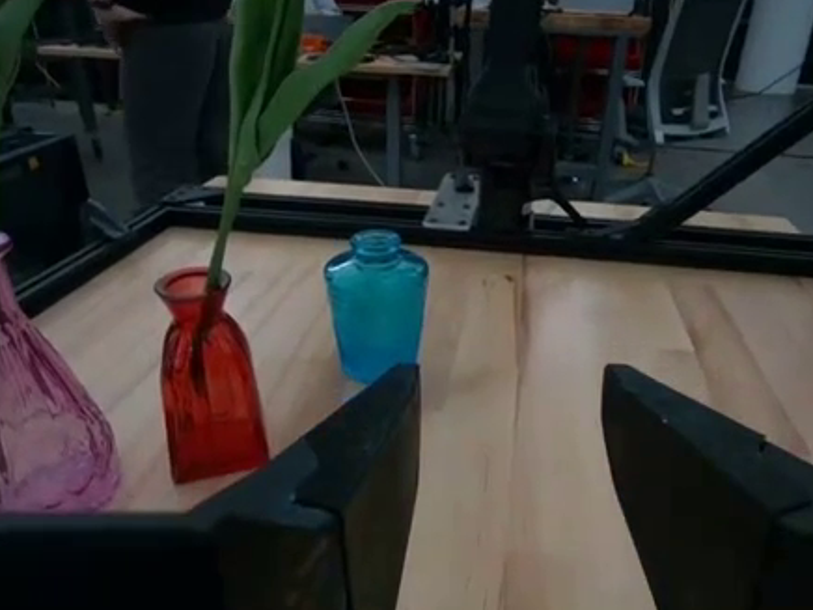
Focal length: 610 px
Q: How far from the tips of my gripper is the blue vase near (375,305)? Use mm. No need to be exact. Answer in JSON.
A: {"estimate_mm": 290}
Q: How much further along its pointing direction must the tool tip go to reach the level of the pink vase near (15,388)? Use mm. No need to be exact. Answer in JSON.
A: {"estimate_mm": 149}
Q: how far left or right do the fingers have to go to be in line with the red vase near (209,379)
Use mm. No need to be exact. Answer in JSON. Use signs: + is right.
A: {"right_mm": -145}
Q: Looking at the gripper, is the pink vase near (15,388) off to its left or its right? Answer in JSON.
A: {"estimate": "left"}
